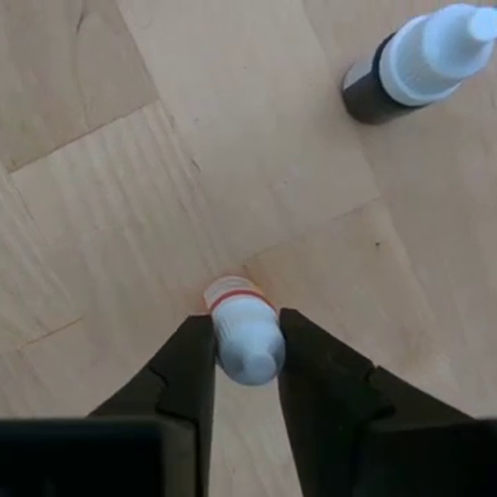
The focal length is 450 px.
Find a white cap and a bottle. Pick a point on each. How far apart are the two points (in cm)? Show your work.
White cap: pixel (243, 312), depth ≈ 9.5 cm
Bottle: pixel (436, 50), depth ≈ 8.4 cm
Gap across the image ≈ 6.3 cm
Depth gap = 9.5 - 8.4 = 1.1 cm
Total distance = √(gap across the image² + depth gap²) = √(6.3² + 1.1²) = 6.4 cm
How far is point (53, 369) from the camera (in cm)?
13.0
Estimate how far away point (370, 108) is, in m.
0.11
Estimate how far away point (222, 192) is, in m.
0.13
